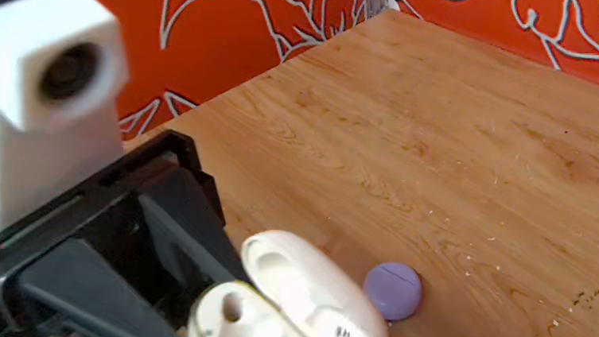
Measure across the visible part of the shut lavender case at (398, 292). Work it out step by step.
Actual size ~ 4.8 cm
Endpoints: (378, 265), (414, 314)
Size in pixels = sqrt((414 - 378)**2 + (314 - 265)**2) = 61 px
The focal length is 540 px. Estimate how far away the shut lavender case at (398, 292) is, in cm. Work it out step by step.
Depth = focal length * actual size / size in pixels = 540 * 4.8 / 61 = 42.5 cm
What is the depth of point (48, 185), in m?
0.19
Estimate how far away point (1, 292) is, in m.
0.16
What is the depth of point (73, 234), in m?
0.18
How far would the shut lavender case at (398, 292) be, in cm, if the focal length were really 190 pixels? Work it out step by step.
Depth = focal length * actual size / size in pixels = 190 * 4.8 / 61 = 15.0 cm
